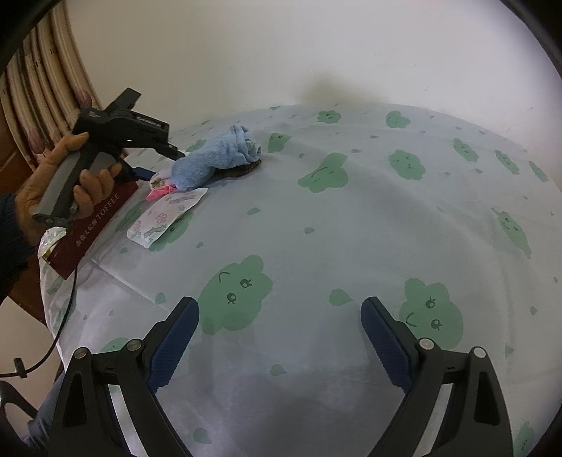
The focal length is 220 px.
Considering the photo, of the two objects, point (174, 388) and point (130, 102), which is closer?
point (174, 388)

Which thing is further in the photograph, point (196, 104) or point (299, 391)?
point (196, 104)

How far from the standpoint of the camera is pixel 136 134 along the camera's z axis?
0.200m

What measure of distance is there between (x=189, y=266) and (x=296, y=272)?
0.308ft

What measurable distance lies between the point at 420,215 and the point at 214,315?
7.15 inches

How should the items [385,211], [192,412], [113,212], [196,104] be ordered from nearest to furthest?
[192,412] → [385,211] → [113,212] → [196,104]

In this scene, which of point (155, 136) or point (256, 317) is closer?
point (256, 317)

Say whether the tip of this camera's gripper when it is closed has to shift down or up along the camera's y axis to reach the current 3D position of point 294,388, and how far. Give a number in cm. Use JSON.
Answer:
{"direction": "down", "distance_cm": 4.5}

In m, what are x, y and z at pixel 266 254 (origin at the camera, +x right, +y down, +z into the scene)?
(-0.010, 0.012, 0.166)

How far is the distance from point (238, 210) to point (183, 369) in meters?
0.153

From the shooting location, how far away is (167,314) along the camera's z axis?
0.147 metres

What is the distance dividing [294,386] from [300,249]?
0.318 feet

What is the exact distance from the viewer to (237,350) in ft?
0.390

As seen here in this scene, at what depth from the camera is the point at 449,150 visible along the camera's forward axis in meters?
0.213

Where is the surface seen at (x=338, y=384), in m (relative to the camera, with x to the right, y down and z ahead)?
(0.031, 0.078, 0.093)

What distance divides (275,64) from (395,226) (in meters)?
0.430

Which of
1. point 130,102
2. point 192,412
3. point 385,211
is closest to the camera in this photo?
point 192,412

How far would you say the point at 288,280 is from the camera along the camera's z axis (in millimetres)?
146

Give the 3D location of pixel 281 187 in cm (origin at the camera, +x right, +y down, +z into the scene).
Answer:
(0.2, -5.3, 22.2)

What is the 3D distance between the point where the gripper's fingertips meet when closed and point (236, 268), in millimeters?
49

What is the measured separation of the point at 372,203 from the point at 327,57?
352 mm

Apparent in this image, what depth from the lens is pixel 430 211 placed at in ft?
0.511

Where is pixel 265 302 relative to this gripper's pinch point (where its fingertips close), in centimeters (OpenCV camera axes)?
(-1.1, 0.6, 0.9)

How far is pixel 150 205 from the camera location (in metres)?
0.276

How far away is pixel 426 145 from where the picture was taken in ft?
0.751

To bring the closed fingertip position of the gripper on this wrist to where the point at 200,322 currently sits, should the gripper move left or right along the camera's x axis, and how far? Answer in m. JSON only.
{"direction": "left", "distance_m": 0.057}

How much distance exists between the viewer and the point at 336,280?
13.8 cm
